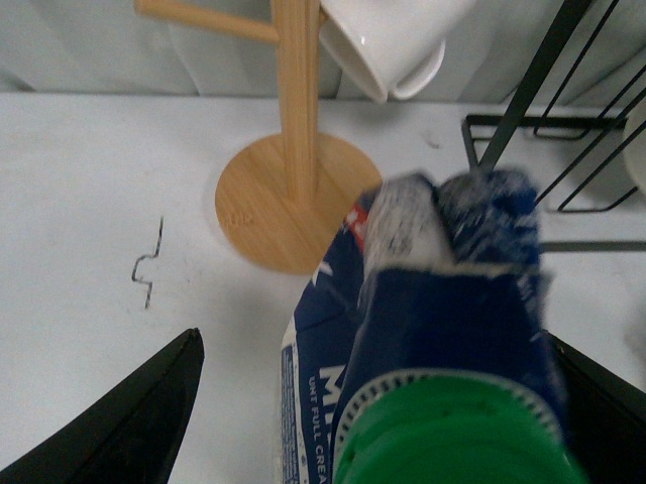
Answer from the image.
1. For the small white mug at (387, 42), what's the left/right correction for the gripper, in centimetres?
2.0 right
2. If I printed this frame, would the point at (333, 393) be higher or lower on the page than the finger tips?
lower
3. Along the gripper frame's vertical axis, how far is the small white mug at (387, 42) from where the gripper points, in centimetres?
5.9 up
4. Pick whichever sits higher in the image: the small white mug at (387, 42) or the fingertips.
the small white mug at (387, 42)
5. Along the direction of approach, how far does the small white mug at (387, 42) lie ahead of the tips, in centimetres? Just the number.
12.8
